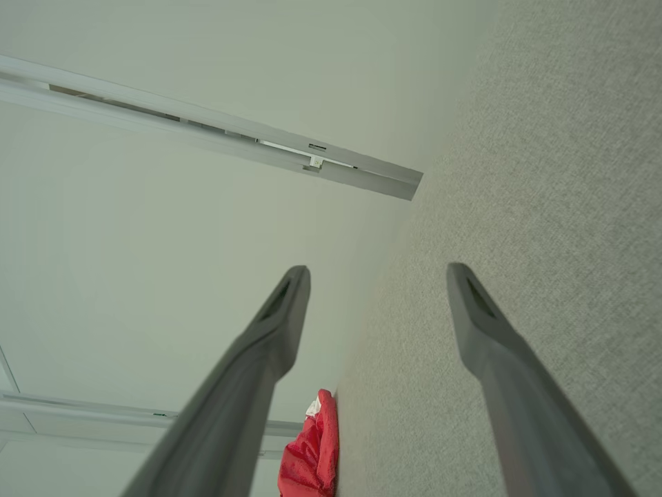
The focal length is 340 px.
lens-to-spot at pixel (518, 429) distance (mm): 58
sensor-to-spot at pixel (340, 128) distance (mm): 688
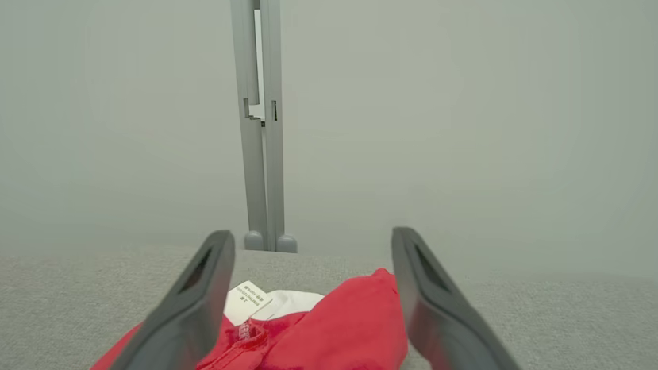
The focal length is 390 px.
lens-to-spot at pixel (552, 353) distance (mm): 313
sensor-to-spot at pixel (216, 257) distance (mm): 95
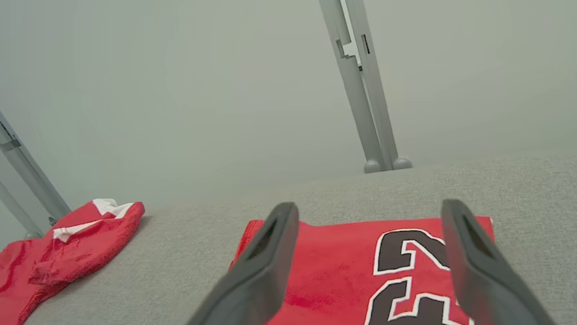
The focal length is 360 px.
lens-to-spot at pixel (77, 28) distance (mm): 918
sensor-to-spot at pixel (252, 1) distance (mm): 738
